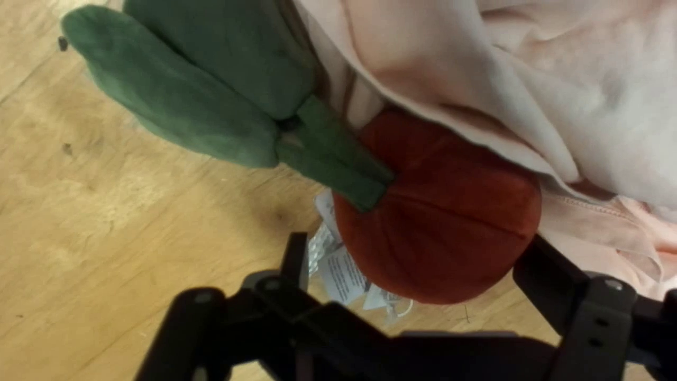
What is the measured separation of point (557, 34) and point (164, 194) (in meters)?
0.19

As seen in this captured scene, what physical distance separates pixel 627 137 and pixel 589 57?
0.122ft

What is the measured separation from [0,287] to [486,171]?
24.8 cm

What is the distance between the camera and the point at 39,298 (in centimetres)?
20.8

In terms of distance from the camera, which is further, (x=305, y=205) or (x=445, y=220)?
(x=305, y=205)

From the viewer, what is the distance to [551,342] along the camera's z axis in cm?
21.9

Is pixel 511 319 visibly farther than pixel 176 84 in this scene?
Yes

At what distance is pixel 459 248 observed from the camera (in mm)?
132

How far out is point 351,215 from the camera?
147 millimetres

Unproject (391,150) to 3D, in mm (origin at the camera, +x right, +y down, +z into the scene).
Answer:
(19, -16, 144)

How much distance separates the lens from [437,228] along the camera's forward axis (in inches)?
5.24

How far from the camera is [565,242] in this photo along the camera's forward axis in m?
0.19

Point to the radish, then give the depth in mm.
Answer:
(445, 228), 133 mm

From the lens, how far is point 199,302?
10.3 cm

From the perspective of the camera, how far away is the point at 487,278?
0.442 ft

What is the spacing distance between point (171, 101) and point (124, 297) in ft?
0.42

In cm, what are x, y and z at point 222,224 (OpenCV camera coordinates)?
(-6.0, 1.6, 19.7)

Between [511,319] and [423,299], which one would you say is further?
[511,319]
